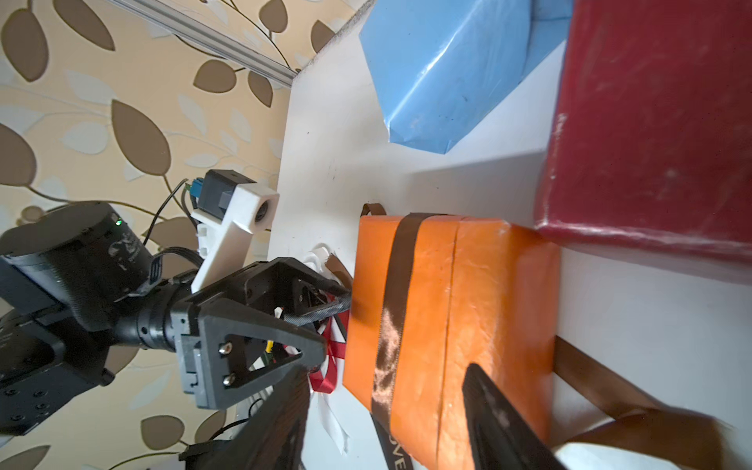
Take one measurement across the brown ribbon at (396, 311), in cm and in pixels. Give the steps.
Physical span ≈ 13.5 cm
Opposite edges: (374, 417), (417, 213)
Span in pixels = √((417 − 374)² + (417 − 213)²) = 208 px
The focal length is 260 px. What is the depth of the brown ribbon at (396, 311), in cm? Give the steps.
Depth = focal length × physical span ÷ span in pixels = 260 × 13.5 ÷ 208 = 16.9 cm
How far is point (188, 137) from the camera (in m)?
0.653
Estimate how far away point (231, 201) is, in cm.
20.0
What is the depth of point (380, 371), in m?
0.182
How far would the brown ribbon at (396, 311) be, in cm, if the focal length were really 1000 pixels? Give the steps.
Depth = focal length × physical span ÷ span in pixels = 1000 × 13.5 ÷ 208 = 64.9 cm
